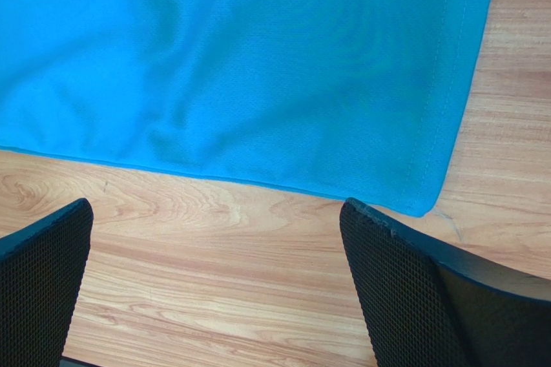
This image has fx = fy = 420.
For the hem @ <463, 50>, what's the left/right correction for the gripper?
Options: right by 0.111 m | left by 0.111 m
right by 0.111 m
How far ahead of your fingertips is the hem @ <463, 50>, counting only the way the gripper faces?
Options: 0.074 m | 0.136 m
0.074 m
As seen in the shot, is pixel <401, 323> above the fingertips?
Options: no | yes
no
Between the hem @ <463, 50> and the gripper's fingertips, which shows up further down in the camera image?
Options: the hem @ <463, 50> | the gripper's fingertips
the gripper's fingertips
